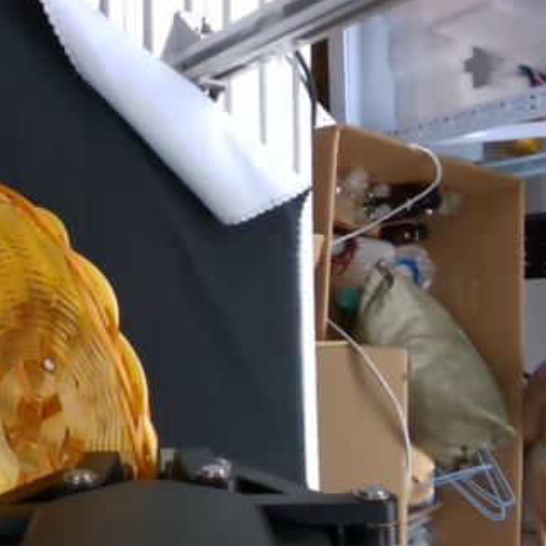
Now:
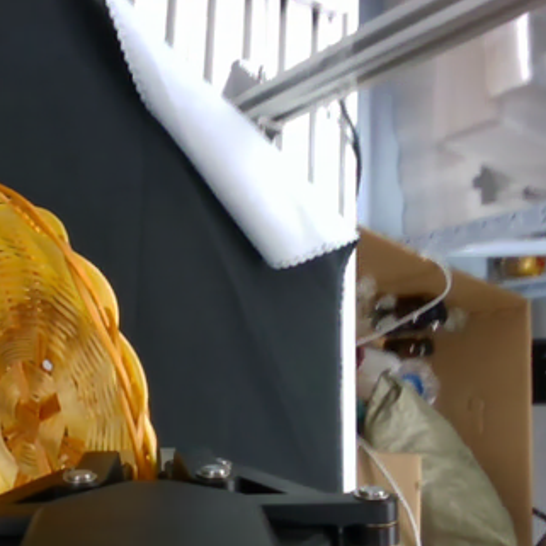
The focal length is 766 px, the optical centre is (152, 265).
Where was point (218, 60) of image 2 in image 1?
[158, 16]
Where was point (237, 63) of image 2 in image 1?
[178, 15]
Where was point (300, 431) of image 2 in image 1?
[258, 378]
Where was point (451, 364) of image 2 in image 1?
[446, 247]
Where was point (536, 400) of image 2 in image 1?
[529, 276]
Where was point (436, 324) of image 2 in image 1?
[430, 210]
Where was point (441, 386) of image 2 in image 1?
[436, 269]
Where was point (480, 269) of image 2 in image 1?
[475, 152]
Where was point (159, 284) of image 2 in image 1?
[109, 257]
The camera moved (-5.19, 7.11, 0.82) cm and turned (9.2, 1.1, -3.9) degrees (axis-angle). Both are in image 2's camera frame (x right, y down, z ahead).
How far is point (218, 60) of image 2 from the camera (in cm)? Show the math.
Same point in image 1: (158, 16)
Lens distortion: small
Corrected for the turn = (158, 16) rotated by (-9.2, -1.1, 3.9) degrees = (156, 147)
Disparity in y = 147 − 60 = 87 px
Pixels from centre = 147 − 265 = -118 px
Depth = (focal length × move down − pixels from centre × move ahead) / disparity = (766 × 7.11 − (-118) × 0.82) / 87 = (5446.26 − (-96.76)) / 87 = 5543.02 / 87 = 63.7 cm
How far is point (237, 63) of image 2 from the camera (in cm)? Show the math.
Same point in image 1: (178, 15)
Lens distortion: small
Corrected for the turn = (178, 15) rotated by (-9.2, -1.1, 3.9) degrees = (175, 147)
Disparity in y = 147 − 63 = 84 px
Pixels from centre = 147 − 265 = -118 px
Depth = (focal length × move down − pixels from centre × move ahead) / disparity = (766 × 7.11 − (-118) × 0.82) / 84 = (5446.26 − (-96.76)) / 84 = 5543.02 / 84 = 66.0 cm
